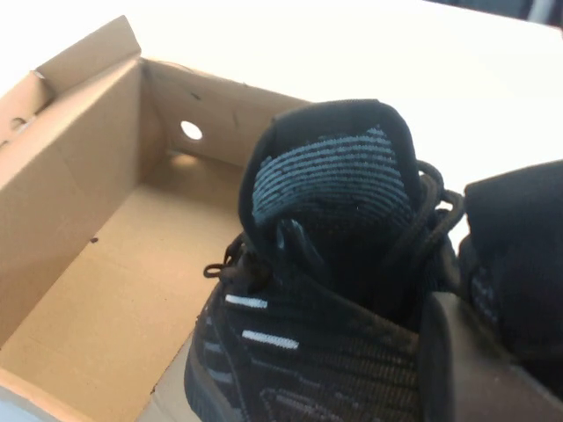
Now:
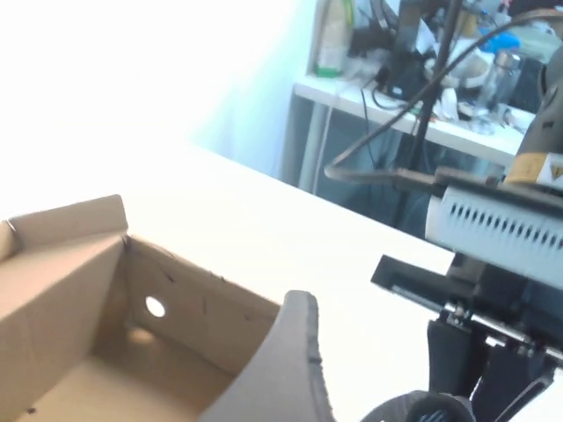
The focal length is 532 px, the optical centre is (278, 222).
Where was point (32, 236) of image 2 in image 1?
[60, 81]
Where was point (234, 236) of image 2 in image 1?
[267, 48]
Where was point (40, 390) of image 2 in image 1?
[98, 221]
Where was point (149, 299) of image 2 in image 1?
[183, 123]
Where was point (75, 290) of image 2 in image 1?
[102, 122]
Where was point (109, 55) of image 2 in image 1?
out of view
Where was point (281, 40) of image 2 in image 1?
out of view
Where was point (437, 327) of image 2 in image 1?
moved
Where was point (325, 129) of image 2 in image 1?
out of view
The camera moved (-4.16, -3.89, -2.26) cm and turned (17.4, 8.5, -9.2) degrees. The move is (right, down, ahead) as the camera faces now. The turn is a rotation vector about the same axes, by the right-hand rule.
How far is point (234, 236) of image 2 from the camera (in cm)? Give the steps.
Match in image 1: (267, 48)
Lens distortion: small
With the camera's turn undone = (267, 48) rotated by (-17.4, -8.5, 9.2) degrees = (204, 208)
Shift in x = 204 − 234 = -30 px
Pixels from centre = 204 − 278 = -74 px
Depth = (focal length × move right − pixels from centre × move ahead) ÷ shift = (532 × (-4.16) − (-74) × (-2.26)) ÷ (-30) = (-2213.12 − 167.24) ÷ (-30) = -2380.36 ÷ (-30) = 79.3 cm
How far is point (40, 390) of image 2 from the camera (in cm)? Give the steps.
Match in image 1: (98, 221)
Lens distortion: small
With the camera's turn undone = (98, 221) rotated by (-17.4, -8.5, 9.2) degrees = (-16, 353)
Shift in x = -16 − 40 = -56 px
Pixels from centre = -16 − 278 = -294 px
Depth = (focal length × move right − pixels from centre × move ahead) ÷ shift = (532 × (-4.16) − (-294) × (-2.26)) ÷ (-56) = (-2213.12 − 664.44) ÷ (-56) = -2877.56 ÷ (-56) = 51.4 cm
